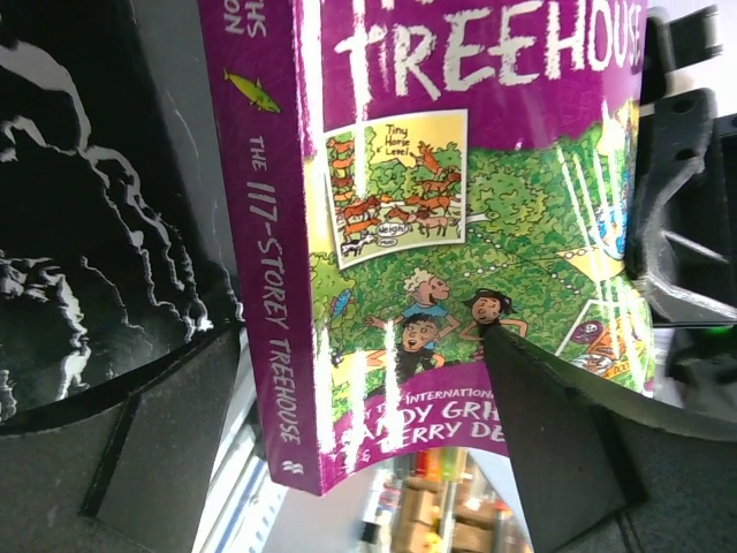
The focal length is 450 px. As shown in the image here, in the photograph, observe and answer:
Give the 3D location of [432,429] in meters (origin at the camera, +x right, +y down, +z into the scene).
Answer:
(0.022, 0.053, 0.161)

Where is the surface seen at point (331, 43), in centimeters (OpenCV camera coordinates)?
(-0.9, -5.3, 10.0)

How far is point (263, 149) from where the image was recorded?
0.108 meters

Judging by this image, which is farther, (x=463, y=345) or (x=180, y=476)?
(x=463, y=345)

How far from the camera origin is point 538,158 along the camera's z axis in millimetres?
117

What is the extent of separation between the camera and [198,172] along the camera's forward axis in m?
0.227

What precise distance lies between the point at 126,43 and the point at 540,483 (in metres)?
0.209

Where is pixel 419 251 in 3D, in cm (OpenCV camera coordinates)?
(1.4, -0.8, 13.0)

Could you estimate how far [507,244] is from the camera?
128mm

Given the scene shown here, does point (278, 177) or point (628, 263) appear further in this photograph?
point (628, 263)

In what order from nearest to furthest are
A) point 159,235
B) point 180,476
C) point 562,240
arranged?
point 180,476, point 562,240, point 159,235

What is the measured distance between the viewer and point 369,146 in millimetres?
114

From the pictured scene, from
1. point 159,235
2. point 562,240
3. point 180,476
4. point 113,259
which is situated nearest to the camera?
point 180,476

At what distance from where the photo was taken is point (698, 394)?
0.894 ft

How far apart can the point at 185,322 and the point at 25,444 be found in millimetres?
183

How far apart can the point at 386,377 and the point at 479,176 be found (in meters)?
0.069

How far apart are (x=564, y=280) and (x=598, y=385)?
0.043 m

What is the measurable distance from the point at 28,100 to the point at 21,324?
73 millimetres

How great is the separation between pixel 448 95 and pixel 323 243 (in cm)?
4.9

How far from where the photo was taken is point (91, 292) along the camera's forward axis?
17.4cm

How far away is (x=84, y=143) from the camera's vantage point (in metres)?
0.163

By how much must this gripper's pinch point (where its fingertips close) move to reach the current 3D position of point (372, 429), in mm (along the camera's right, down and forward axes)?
(3, 31, 4)

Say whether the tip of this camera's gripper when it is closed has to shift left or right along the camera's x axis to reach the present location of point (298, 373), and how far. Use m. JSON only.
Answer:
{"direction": "left", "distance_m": 0.020}

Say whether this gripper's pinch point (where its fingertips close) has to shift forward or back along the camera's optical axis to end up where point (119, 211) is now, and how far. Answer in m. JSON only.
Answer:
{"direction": "forward", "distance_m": 0.033}

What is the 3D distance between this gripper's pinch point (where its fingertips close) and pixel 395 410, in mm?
28

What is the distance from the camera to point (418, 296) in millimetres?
136

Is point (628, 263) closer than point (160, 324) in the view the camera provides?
Yes
